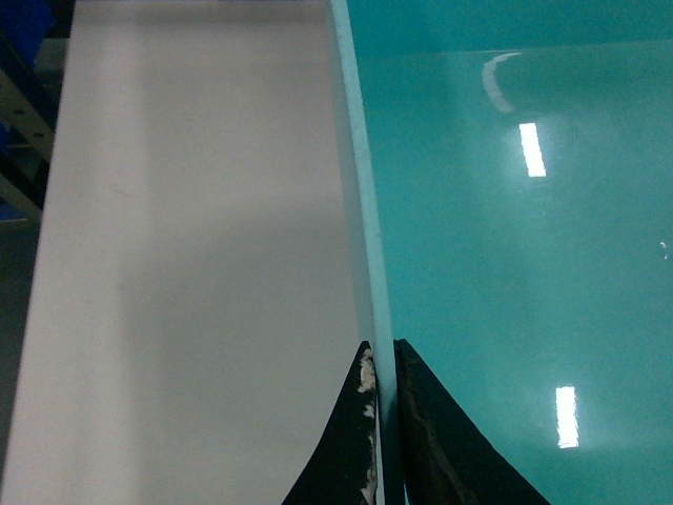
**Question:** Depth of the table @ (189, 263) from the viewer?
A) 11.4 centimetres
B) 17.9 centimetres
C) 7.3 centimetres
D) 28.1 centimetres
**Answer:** D) 28.1 centimetres

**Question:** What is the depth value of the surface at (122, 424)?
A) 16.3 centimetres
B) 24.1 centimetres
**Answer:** B) 24.1 centimetres

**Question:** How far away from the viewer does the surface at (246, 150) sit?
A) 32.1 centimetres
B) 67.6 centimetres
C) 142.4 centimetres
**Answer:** A) 32.1 centimetres

